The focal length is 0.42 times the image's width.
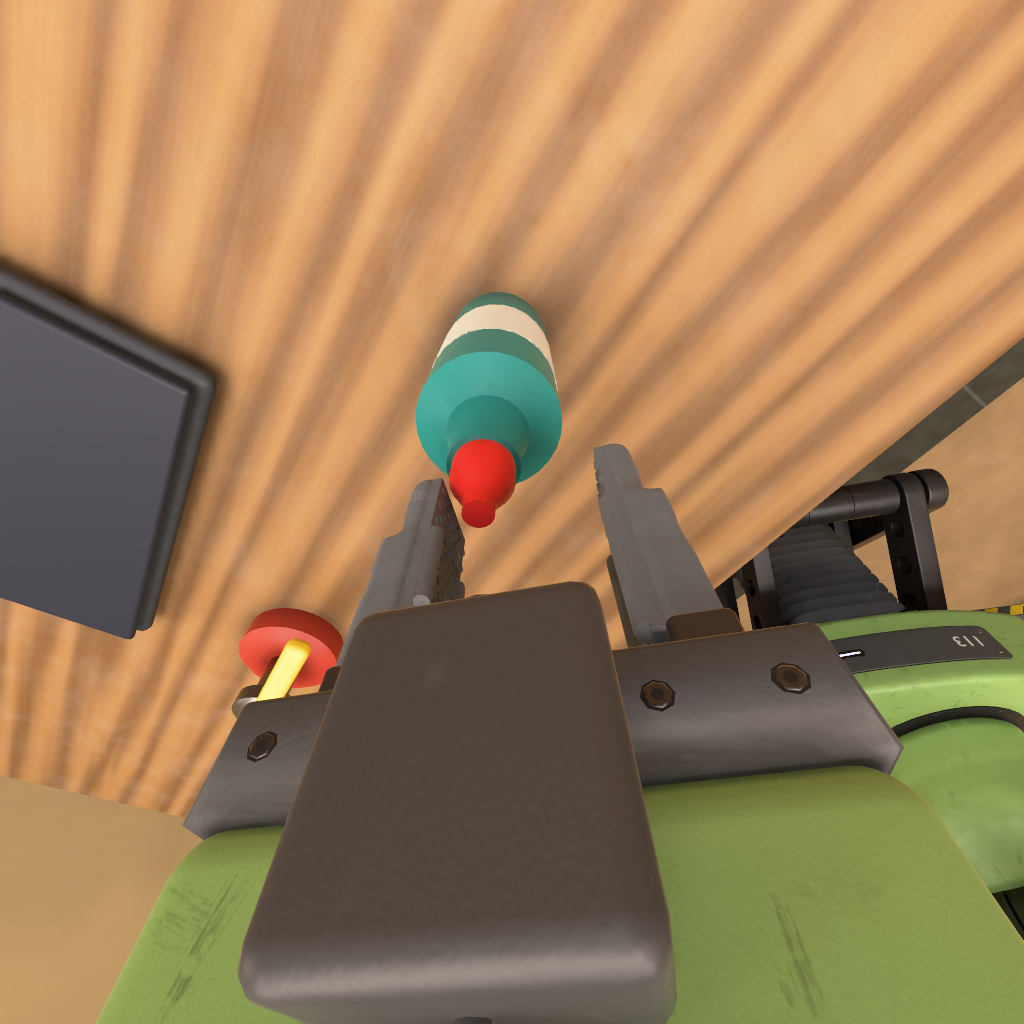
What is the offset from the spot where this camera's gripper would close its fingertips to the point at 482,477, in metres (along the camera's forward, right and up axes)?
(-0.018, -0.013, 0.005)

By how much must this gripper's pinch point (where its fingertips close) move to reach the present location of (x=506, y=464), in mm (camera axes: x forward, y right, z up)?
(-11, -6, 10)

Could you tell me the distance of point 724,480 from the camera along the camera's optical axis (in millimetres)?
347

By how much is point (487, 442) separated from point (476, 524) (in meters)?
0.030

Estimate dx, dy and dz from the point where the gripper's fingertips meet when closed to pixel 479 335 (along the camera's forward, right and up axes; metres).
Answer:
(0.033, -0.018, 0.068)

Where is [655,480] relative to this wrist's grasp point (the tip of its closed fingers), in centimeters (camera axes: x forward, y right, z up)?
(18.9, 10.4, 1.9)

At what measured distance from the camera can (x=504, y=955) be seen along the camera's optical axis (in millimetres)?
30

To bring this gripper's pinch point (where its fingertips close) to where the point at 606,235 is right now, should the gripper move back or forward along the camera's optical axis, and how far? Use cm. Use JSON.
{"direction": "forward", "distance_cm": 9.9}

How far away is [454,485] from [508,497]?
0.059 ft

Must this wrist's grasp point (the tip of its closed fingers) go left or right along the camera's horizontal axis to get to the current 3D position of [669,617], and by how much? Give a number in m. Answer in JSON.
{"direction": "right", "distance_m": 0.025}

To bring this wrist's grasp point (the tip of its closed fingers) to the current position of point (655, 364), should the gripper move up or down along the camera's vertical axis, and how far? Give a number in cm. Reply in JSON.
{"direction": "up", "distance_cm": 9.0}

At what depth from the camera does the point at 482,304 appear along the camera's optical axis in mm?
248

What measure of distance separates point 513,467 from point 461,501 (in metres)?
0.022

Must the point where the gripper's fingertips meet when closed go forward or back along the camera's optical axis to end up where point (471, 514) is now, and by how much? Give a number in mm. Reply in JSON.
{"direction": "back", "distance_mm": 22}

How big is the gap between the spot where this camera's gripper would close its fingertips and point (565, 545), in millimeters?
232

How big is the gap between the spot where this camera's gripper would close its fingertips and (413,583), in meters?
0.059

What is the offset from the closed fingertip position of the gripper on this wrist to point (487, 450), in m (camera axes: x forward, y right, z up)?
(-0.011, -0.012, 0.014)

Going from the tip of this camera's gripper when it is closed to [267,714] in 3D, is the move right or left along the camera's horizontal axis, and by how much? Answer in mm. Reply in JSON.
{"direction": "left", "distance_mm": 45}

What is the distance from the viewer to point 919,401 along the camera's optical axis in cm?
31.0

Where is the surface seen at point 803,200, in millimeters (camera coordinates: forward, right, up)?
(247, 157, 167)
